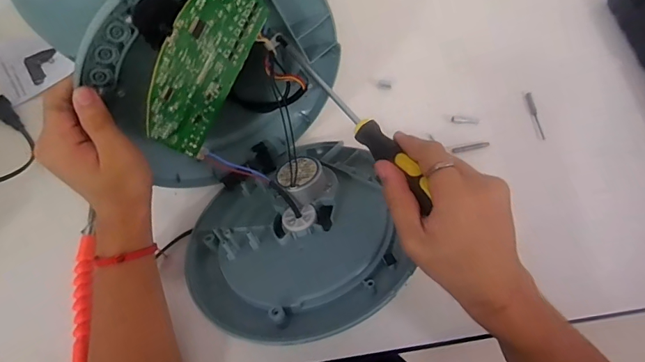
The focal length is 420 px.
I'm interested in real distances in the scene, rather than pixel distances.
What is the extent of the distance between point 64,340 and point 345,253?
0.30 m

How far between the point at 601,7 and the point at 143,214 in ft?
2.25

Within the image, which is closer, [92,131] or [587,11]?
[92,131]

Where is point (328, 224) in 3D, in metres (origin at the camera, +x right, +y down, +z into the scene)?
(0.006, 0.042, 0.400)

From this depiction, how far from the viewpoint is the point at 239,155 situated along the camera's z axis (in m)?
0.48

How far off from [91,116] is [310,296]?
0.23m

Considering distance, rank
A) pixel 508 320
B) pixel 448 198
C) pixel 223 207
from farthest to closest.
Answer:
pixel 223 207 → pixel 508 320 → pixel 448 198

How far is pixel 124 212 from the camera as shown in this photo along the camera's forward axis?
35.8cm

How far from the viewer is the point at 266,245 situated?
15.83 inches

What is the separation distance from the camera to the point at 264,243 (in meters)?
0.40

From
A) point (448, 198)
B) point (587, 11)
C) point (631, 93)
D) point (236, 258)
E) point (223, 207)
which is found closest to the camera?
point (448, 198)

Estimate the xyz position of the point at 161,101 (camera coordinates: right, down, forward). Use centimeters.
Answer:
(-11.6, -5.7, 29.9)

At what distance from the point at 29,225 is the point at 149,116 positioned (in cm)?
28.3

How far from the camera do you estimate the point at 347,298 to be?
1.161 feet

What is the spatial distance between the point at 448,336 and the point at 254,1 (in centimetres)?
35.6

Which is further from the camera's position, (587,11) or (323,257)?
(587,11)

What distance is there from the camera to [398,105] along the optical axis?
54.1 centimetres

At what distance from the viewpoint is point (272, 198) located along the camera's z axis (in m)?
0.42

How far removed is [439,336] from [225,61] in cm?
32.6

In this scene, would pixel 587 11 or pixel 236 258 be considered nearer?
pixel 236 258

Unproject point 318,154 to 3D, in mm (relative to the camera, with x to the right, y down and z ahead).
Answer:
(-4, -31, 486)

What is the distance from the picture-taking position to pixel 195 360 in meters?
0.40

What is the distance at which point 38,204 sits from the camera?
476 millimetres
